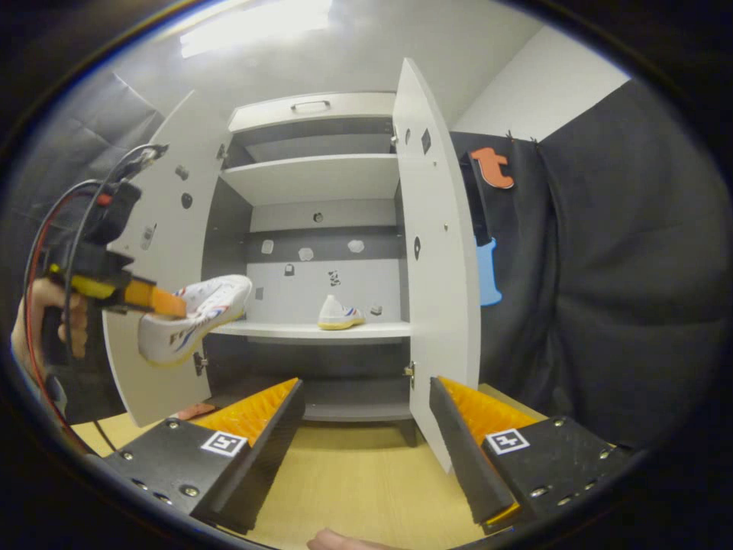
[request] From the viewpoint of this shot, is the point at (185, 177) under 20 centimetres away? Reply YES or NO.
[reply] NO
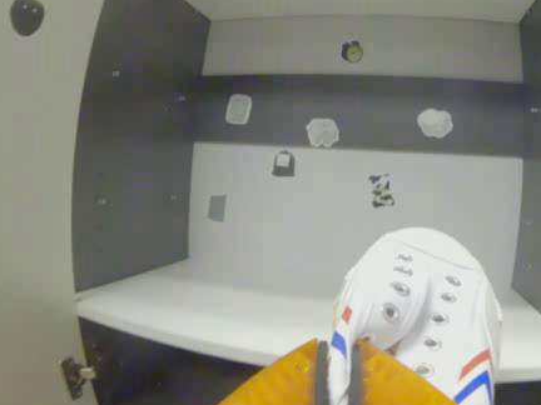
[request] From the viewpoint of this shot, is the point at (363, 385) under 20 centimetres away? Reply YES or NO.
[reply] YES
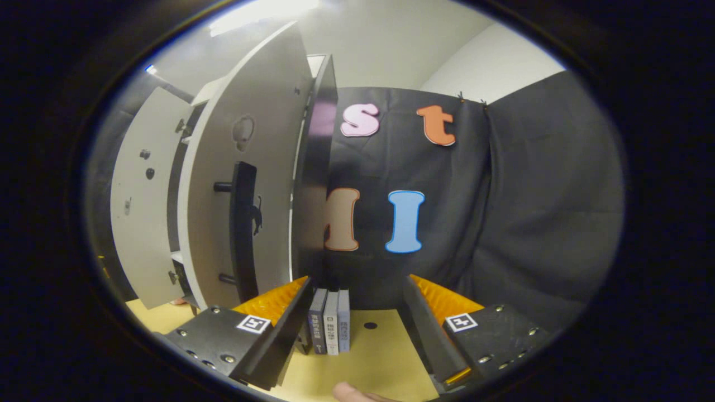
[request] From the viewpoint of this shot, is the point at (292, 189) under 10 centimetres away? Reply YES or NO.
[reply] NO
